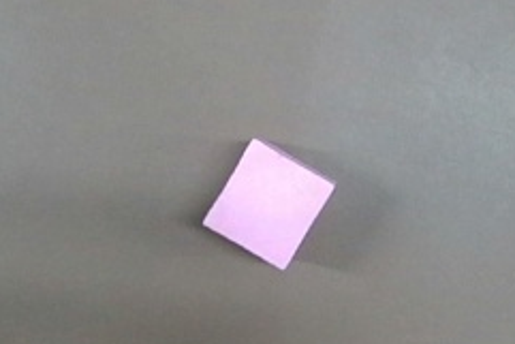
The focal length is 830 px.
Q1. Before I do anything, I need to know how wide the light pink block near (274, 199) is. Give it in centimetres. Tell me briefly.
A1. About 6 centimeters across.

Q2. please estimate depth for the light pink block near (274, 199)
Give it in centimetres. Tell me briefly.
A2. It's 51 centimeters away.

